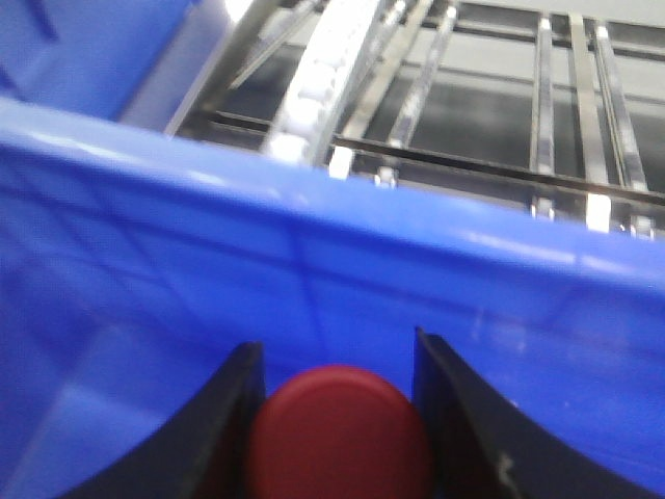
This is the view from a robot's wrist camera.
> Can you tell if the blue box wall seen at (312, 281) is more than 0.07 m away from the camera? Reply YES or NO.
YES
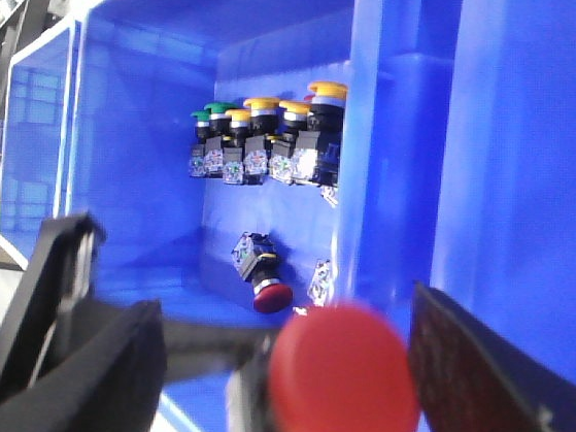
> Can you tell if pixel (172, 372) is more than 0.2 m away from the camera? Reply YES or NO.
NO
